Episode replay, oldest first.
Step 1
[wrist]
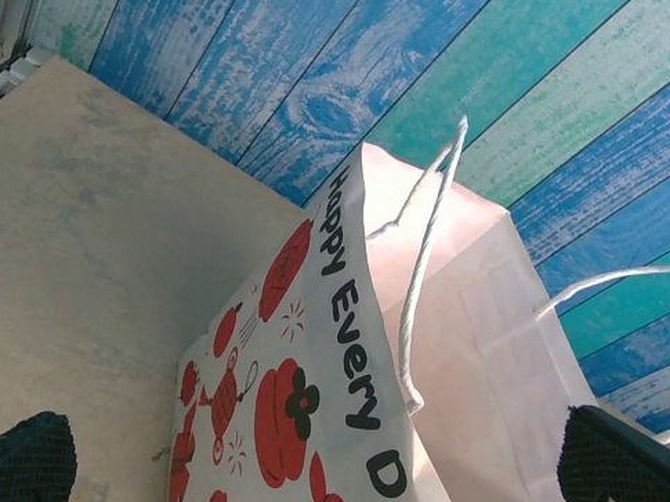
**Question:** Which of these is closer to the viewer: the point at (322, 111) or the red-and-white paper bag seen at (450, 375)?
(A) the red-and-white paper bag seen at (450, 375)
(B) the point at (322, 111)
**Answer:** A

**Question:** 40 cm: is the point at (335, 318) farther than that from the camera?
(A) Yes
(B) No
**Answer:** B

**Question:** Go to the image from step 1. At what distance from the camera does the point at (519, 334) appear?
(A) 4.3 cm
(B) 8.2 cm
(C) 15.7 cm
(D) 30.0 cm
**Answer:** D

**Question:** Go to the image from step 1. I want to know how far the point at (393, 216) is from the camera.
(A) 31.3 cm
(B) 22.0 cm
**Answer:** A

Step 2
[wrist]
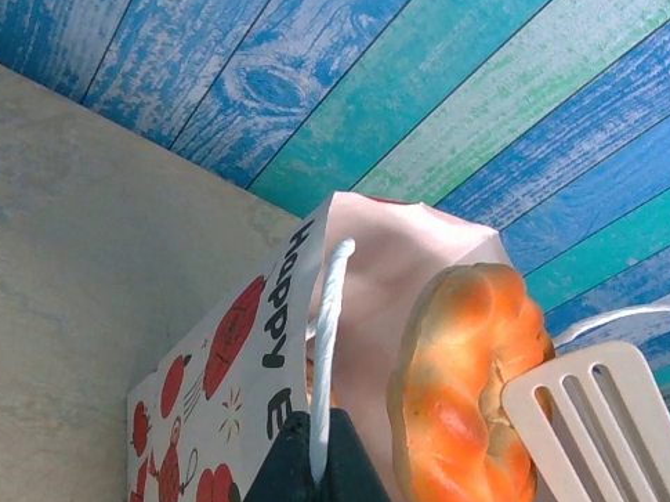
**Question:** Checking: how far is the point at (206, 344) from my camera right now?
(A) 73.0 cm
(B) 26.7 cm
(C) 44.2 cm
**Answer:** B

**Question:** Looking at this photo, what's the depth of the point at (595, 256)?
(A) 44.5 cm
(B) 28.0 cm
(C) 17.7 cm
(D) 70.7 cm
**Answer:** D

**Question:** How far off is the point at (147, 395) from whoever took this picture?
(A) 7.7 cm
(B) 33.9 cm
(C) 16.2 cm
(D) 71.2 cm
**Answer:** B

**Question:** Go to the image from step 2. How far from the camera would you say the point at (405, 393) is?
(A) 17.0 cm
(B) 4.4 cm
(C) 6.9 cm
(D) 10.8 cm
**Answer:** A

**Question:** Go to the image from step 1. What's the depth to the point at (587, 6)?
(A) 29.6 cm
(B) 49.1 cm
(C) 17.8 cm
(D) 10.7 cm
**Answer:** B

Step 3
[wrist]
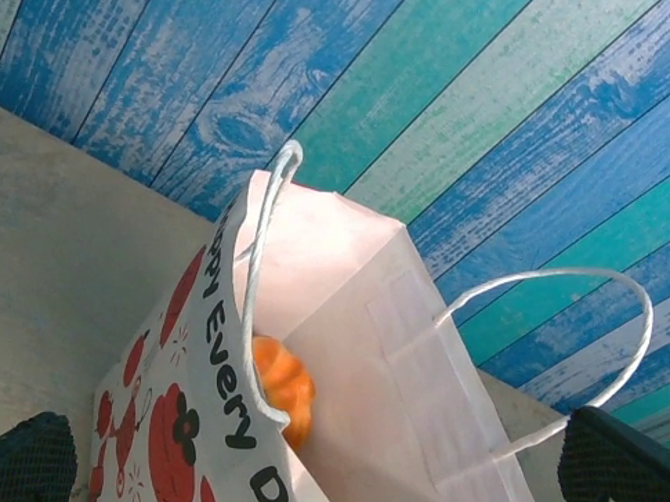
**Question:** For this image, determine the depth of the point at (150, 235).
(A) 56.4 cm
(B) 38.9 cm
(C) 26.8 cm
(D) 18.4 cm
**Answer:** A

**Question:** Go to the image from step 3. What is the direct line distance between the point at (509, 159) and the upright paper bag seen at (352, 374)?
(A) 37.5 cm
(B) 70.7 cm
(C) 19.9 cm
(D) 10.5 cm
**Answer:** A

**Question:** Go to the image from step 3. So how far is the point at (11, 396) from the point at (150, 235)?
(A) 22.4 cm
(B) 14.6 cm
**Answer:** A

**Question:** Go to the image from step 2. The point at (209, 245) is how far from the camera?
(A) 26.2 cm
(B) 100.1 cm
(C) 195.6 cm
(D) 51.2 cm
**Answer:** D

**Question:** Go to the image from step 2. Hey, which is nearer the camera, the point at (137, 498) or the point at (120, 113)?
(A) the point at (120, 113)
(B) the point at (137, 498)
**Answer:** B

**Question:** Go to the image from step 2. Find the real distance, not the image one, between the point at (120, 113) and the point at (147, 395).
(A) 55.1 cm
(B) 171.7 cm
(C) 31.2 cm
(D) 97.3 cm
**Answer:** C

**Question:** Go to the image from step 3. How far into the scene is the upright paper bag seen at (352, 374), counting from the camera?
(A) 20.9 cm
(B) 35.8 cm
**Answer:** B

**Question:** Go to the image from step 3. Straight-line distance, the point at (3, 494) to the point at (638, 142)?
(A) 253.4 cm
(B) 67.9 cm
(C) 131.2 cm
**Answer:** B

